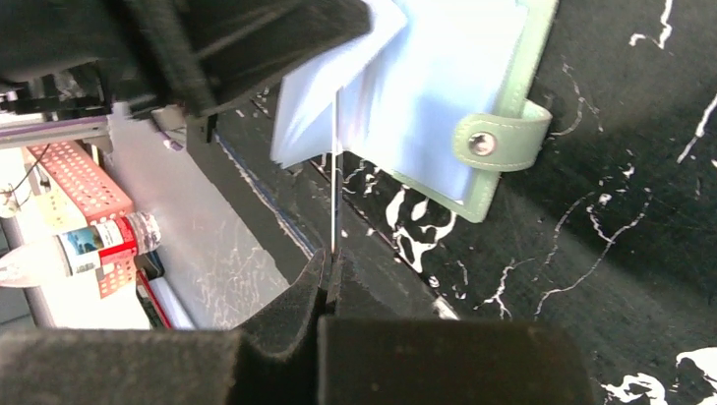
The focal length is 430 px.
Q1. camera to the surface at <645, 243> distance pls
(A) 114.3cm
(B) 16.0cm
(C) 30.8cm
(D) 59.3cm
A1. (B) 16.0cm

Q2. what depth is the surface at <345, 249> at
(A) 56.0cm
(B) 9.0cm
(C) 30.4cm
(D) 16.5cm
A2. (C) 30.4cm

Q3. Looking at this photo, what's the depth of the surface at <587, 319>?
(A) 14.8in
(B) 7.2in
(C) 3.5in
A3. (B) 7.2in

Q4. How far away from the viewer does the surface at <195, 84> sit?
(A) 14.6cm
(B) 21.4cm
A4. (A) 14.6cm

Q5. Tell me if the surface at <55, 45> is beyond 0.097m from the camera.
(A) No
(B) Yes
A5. (B) Yes

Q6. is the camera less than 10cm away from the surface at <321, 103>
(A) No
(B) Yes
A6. (A) No

